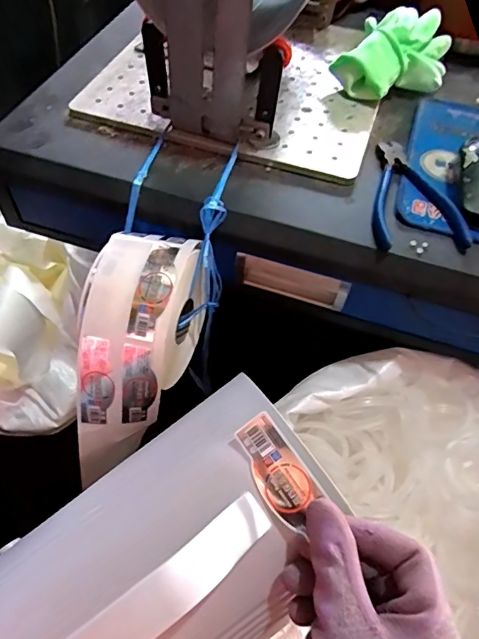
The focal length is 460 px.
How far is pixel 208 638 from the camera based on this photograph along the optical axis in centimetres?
26.7

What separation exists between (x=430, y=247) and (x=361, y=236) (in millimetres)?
59

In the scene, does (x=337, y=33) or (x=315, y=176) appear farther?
(x=337, y=33)

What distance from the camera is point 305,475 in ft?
0.893

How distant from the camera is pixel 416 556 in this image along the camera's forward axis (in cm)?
24.0

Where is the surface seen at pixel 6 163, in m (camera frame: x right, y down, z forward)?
(-0.223, -0.149, 0.446)

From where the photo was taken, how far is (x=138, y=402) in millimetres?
397

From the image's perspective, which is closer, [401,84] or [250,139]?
[250,139]

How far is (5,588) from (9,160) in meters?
0.365

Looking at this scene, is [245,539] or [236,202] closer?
[245,539]

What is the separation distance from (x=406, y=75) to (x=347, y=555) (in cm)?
48.6

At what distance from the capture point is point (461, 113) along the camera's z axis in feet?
1.676

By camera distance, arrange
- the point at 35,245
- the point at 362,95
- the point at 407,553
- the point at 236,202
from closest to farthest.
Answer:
the point at 407,553
the point at 236,202
the point at 362,95
the point at 35,245

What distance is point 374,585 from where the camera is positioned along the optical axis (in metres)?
0.251

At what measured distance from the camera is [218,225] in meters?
0.413

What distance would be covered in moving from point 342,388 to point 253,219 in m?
0.181

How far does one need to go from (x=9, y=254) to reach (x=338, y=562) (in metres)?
0.627

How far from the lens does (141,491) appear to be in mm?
306

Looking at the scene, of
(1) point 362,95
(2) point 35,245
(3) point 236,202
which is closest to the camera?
(3) point 236,202

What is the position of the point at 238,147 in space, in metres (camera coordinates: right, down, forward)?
(-0.001, -0.161, 0.442)

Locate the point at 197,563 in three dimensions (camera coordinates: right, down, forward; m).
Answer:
(-0.021, 0.126, 0.233)

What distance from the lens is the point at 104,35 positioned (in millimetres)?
571

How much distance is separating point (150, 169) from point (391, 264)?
23.1 cm
